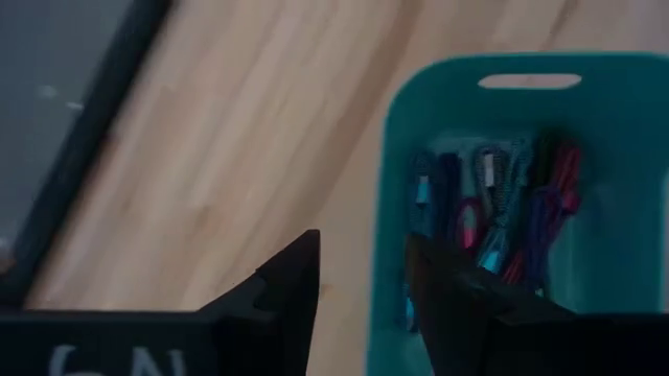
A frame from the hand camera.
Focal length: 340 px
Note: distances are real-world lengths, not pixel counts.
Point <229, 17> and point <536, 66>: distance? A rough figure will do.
0.33 meters
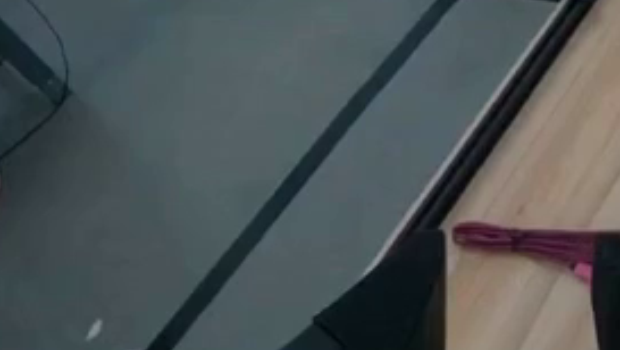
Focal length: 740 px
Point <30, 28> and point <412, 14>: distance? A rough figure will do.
1.82 meters
